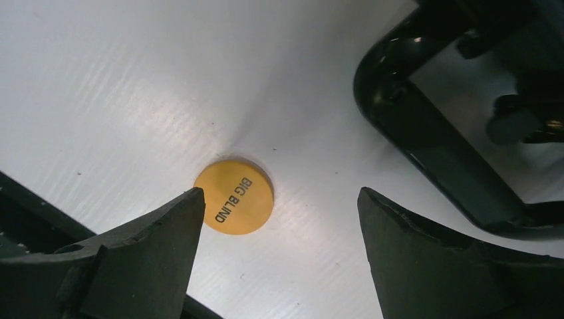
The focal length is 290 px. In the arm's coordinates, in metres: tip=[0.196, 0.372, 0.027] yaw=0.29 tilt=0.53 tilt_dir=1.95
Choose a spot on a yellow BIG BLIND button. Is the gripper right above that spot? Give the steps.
Yellow BIG BLIND button: pixel (233, 183)
Going straight down, the gripper lands at: (283, 178)
Error right in the image ≈ -0.028 m
Error up in the image ≈ -0.002 m
Image right, in the arm's axes = (cos(yaw), sin(yaw)) = (cos(0.29), sin(0.29)) = (0.958, 0.286)
Image up, in the arm's axes = (-sin(yaw), cos(yaw)) = (-0.286, 0.958)
Move = error right × image right + error up × image up = -0.028 × (0.958, 0.286) + (-0.002) × (-0.286, 0.958) = (-0.026, -0.010) m
Target = tip + move = (0.196, 0.372) + (-0.026, -0.010) = (0.170, 0.362) m
Distance to move = √((-0.026)² + (-0.010)²) = 0.028 m
Lined up (within 0.02 m)? 0.028 ≥ 0.02, so no
